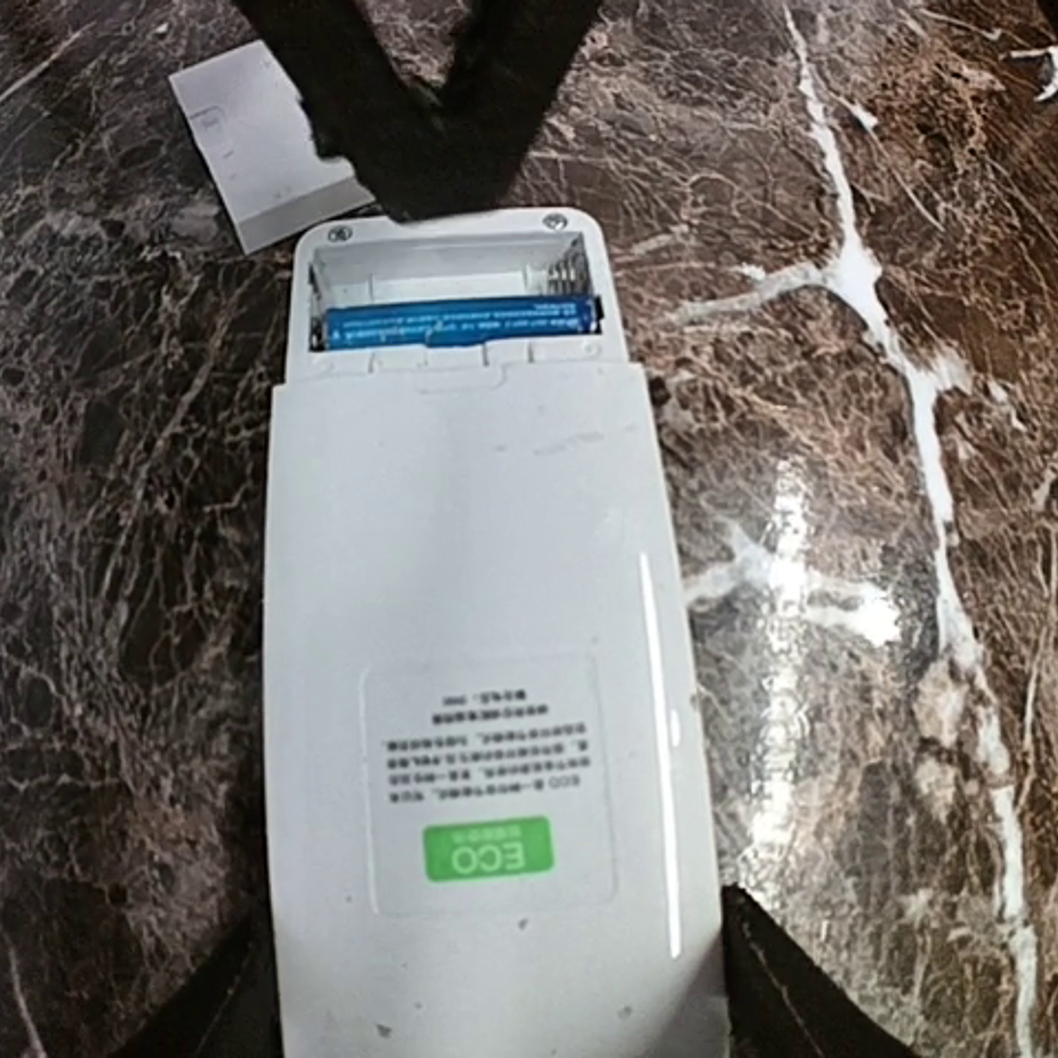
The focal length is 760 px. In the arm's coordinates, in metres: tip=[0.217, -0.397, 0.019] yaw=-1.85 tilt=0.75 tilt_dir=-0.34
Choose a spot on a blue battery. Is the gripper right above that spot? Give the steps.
Blue battery: at (441, 325)
Where the gripper would land: (506, 932)
Gap right in the image ≈ -0.009 m
Gap up in the image ≈ 0.086 m
Image right, in the arm's axes = (cos(yaw), sin(yaw)) = (cos(-1.85), sin(-1.85)) = (-0.276, -0.961)
Image up, in the arm's axes = (-sin(yaw), cos(yaw)) = (0.961, -0.276)
Move = gap right * image right + gap up * image up = -0.009 * (-0.276, -0.961) + 0.086 * (0.961, -0.276) = (0.085, -0.015) m
Target = tip + move = (0.217, -0.397) + (0.085, -0.015) = (0.302, -0.412) m
Distance to move = sqrt(0.085^2 + (-0.015)^2) = 0.086 m
Lined up (within 0.02 m)? 0.086 >= 0.02, so no
